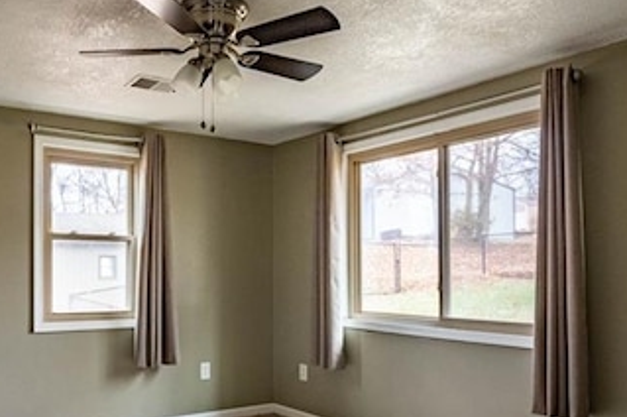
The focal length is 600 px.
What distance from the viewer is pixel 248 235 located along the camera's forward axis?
5016 mm

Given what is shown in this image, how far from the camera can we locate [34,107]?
12.6ft

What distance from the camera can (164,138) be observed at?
4476mm

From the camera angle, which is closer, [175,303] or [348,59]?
[348,59]

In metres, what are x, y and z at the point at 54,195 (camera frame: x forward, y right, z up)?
(3.97, -1.79, 0.09)

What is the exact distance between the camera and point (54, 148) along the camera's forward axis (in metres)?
3.97

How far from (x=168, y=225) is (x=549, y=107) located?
8.14ft

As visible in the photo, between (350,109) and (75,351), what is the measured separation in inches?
98.2

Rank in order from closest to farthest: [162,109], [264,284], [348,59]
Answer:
[348,59] → [162,109] → [264,284]

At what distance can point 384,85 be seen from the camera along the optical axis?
375 centimetres

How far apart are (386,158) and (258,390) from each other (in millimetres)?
2141

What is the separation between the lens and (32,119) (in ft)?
12.7

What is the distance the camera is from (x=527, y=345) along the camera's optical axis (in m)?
3.34

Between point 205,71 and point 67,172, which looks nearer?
point 205,71

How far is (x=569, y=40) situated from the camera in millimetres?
3206

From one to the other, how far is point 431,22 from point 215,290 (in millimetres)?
2682

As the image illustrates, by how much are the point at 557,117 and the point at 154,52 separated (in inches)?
79.0

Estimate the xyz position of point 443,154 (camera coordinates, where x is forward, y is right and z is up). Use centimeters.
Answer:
(398, 76, 31)

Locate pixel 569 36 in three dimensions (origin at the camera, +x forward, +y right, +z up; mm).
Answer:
(3157, 1141, 769)

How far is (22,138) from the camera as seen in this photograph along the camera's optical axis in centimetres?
383

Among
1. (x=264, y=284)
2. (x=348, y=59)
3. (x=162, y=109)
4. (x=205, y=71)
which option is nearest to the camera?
(x=205, y=71)

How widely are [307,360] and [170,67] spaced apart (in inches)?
100

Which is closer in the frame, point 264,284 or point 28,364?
point 28,364
